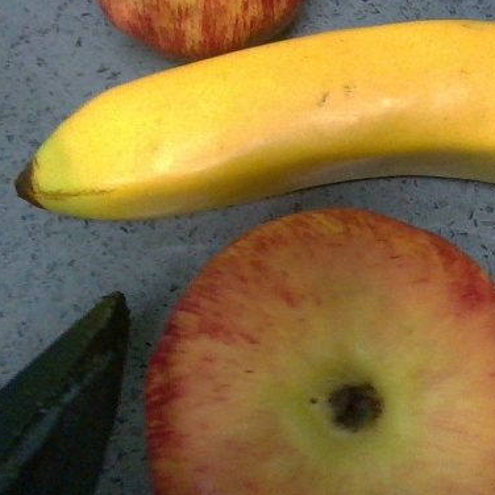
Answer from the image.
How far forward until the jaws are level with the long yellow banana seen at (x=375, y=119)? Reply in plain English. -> I'd say 3.1 centimetres.
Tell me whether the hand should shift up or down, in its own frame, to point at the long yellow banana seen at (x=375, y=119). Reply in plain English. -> Move up.
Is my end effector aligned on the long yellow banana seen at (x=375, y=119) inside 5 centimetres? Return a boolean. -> True
